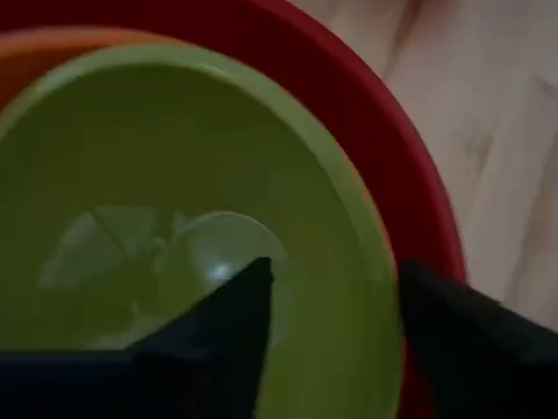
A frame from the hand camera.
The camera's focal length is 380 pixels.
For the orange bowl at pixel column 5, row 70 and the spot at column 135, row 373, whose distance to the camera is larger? the orange bowl at pixel column 5, row 70
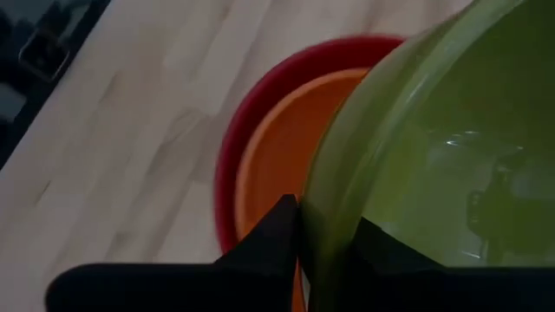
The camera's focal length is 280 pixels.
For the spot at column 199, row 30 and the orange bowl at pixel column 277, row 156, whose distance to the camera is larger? the spot at column 199, row 30
